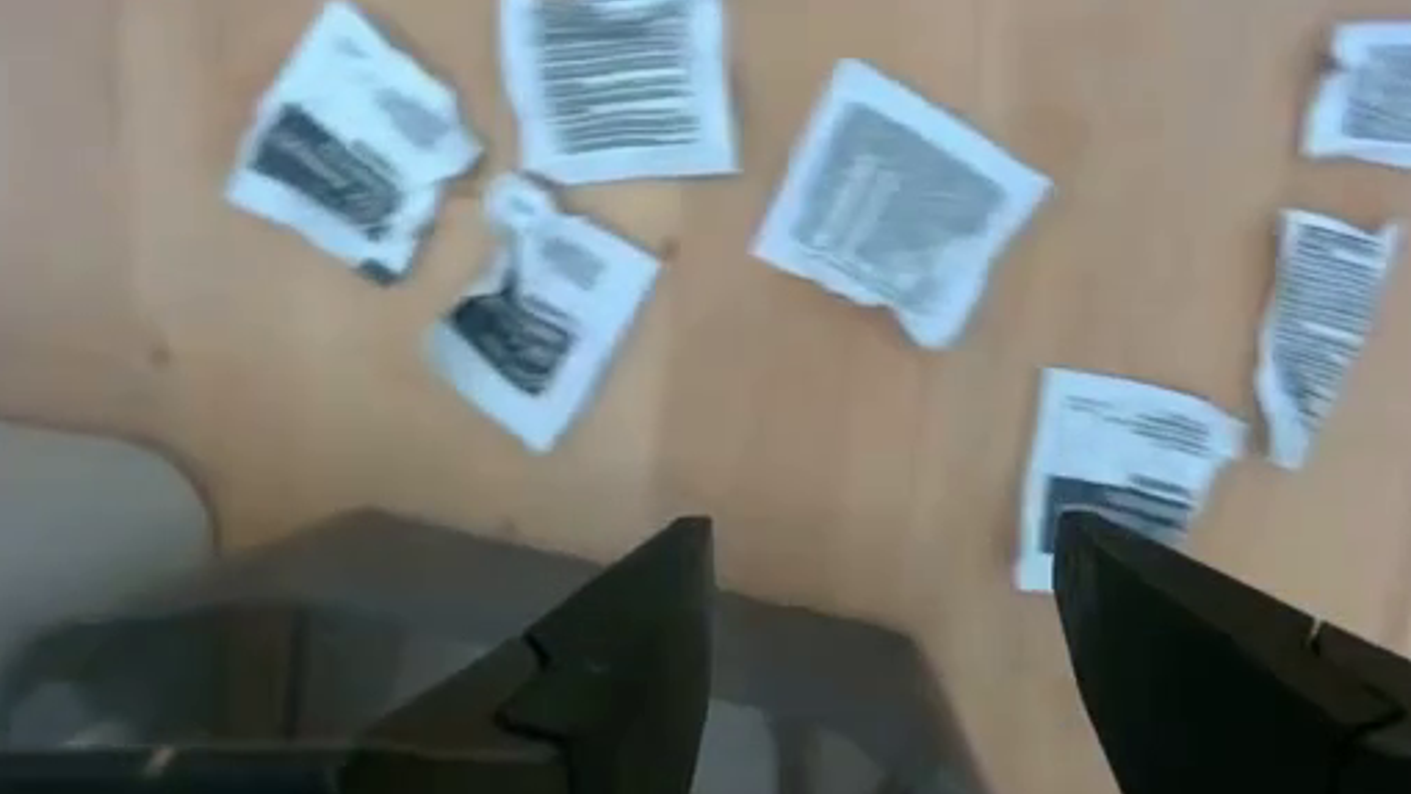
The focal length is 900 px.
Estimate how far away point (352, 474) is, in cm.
23.4
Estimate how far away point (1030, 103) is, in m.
0.204
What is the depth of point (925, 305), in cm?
21.2
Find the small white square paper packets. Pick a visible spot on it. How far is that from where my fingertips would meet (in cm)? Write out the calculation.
Where the fingertips would meet: at (879, 545), depth ~ 11.0 cm
Small white square paper packets: at (618, 65), depth ~ 20.6 cm
Forward = object depth - fingertip depth = 20.6 - 11.0 = 9.6 cm
Right of the fingertips ~ -5.1 cm
Down from the fingertips ~ -9.4 cm
Straight-line distance = sqrt(forward**2 + right**2 + down**2) = sqrt(9.6**2 + (-5.1)**2 + (-9.4)**2) = 14.4 cm
